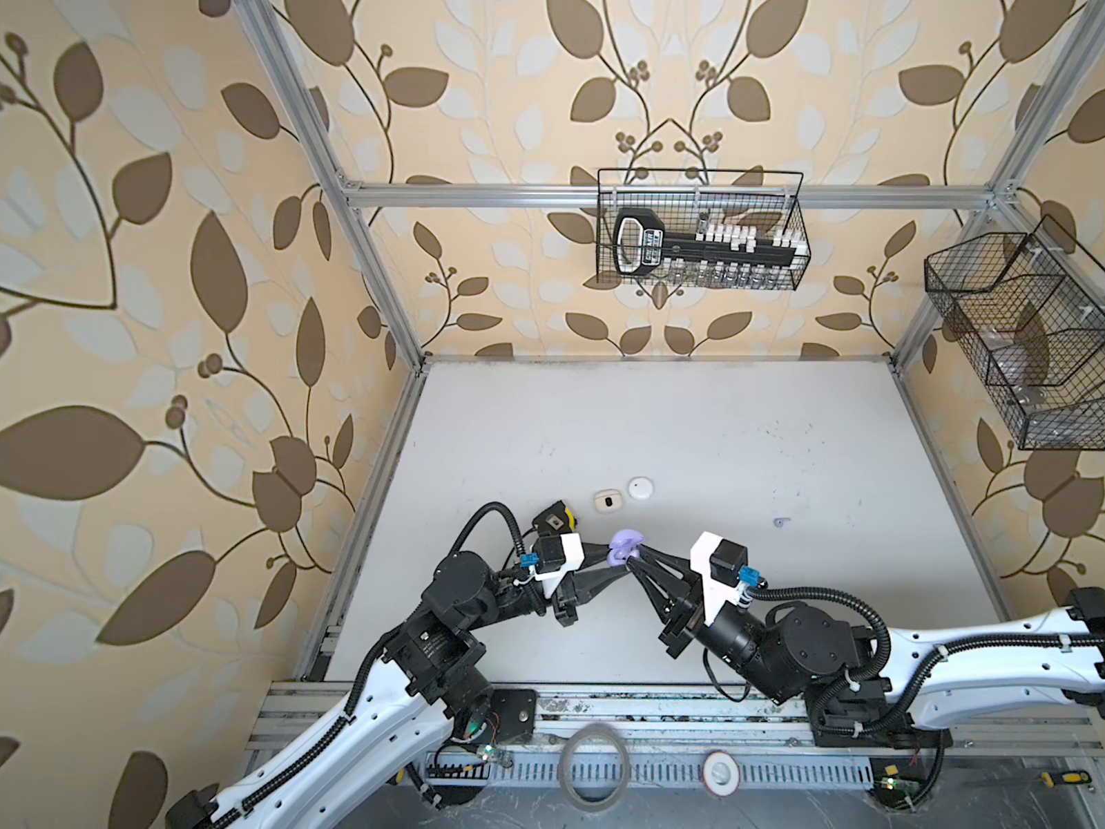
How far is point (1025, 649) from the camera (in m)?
0.45
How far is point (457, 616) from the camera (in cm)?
53.3
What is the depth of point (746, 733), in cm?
74.0
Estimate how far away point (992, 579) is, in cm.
93.5
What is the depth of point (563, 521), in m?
0.92
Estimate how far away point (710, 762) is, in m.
0.70
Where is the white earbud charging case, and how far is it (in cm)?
(641, 488), 98.4 cm
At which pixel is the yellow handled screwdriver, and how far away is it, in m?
(1050, 780), 0.695 m
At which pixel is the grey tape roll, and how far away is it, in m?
(597, 731), 0.698 m
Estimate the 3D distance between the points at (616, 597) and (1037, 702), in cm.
44.6
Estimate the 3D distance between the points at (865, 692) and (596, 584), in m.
0.29
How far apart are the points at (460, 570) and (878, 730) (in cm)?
56.3
